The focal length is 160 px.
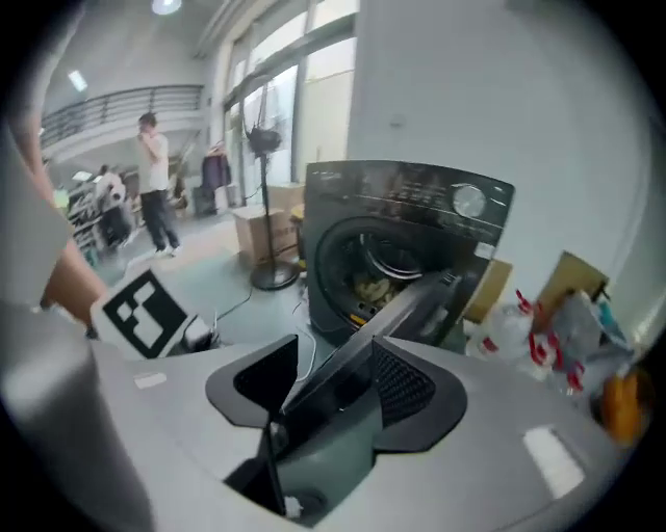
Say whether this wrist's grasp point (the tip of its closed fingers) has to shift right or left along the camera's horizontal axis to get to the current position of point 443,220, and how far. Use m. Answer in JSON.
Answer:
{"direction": "right", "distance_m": 0.253}

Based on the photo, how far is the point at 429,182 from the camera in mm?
288

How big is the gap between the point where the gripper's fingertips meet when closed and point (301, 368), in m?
0.739

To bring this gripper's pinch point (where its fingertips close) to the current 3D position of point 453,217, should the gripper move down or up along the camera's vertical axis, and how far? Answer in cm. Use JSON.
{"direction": "up", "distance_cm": 15.0}

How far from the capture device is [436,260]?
351mm

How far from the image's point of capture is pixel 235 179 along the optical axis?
265.5cm

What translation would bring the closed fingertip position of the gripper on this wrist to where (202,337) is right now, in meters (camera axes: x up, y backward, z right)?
(-0.008, 0.009, -0.099)

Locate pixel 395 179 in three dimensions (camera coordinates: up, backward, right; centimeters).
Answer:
(19.3, -32.7, 14.5)

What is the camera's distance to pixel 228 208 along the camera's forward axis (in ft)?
10.721

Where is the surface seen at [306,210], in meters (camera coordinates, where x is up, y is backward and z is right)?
(0.187, -0.545, -0.098)

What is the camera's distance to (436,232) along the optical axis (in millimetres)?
322

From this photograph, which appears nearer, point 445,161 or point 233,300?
point 445,161

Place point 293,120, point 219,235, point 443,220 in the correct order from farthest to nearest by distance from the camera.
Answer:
point 219,235, point 293,120, point 443,220

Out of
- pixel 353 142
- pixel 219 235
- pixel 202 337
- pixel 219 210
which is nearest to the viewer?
pixel 202 337

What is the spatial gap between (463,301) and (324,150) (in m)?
1.766

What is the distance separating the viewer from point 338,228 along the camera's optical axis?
1.623ft

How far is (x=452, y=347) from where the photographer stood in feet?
2.419

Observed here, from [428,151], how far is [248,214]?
1.453m

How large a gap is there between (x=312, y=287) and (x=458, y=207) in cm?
61.2

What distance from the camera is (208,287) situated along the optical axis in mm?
1106

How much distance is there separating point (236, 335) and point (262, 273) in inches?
22.71

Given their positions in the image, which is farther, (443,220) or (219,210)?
(219,210)

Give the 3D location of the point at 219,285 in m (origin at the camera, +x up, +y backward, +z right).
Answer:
(-0.194, -1.140, -0.959)

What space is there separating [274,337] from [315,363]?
0.919 ft

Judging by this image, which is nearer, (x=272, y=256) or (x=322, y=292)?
(x=322, y=292)

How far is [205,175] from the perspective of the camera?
7.833 feet

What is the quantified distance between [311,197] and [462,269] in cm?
49.1
